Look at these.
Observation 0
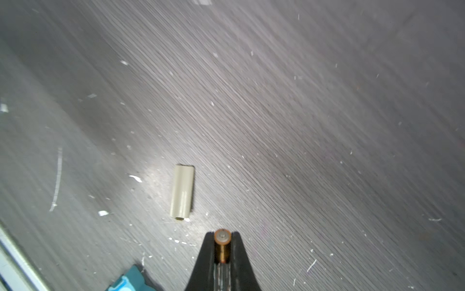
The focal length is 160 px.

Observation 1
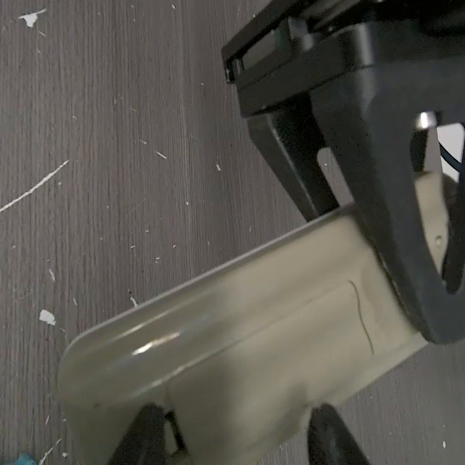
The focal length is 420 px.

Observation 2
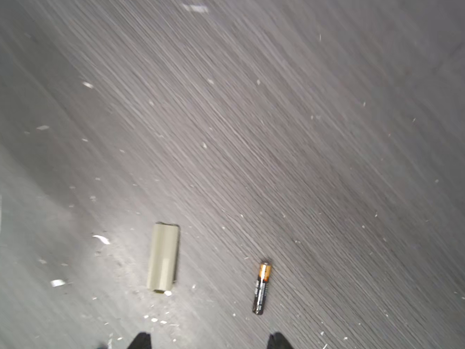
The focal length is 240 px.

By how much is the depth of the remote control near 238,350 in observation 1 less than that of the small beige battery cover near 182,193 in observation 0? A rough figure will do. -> 9 cm.
